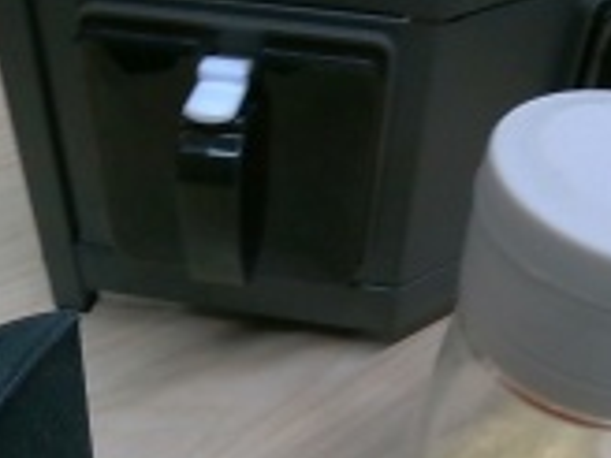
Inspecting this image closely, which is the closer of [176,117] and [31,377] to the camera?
[31,377]

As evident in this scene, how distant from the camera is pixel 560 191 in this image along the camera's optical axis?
13.3 cm

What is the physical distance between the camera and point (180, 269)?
10.26 inches

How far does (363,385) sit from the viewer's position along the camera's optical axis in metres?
0.261

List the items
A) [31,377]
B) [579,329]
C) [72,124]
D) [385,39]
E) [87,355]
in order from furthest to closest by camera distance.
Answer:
[87,355] → [72,124] → [385,39] → [579,329] → [31,377]

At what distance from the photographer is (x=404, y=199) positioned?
0.757ft

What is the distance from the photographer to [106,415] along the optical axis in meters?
0.245

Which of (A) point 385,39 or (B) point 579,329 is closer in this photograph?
(B) point 579,329

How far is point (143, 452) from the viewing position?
0.772ft

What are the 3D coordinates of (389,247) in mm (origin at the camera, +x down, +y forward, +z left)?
(6, 242, -25)

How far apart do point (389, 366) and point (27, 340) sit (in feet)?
0.627

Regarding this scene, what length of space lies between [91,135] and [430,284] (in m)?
0.114

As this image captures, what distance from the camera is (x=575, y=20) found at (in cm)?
23.6

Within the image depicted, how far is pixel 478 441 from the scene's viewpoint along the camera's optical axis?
6.09 inches

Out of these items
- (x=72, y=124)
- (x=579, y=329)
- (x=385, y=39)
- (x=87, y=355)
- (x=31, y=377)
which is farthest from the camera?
(x=87, y=355)

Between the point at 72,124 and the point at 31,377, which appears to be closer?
the point at 31,377

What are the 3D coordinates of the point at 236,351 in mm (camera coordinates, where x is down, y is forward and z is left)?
(41, 268, 23)

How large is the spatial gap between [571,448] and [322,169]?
10.8cm

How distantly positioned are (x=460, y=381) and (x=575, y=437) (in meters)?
0.024

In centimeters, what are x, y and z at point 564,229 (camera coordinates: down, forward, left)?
(0.0, 12.6, -4.1)

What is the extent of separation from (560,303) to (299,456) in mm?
130

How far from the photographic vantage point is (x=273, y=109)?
0.709ft

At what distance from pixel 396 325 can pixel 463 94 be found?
0.082 metres
